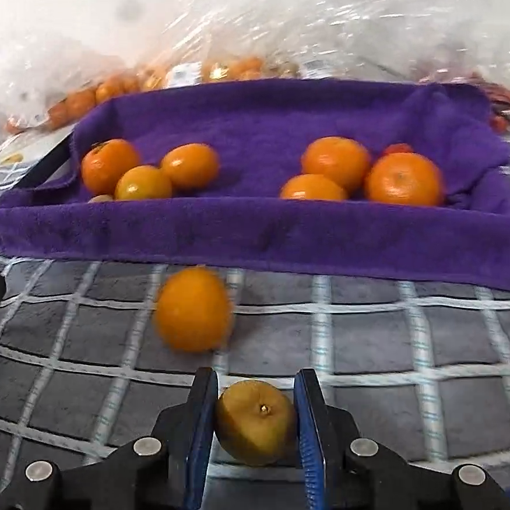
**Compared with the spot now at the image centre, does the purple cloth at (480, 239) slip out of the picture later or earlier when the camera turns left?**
earlier

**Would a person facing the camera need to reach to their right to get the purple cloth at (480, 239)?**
no

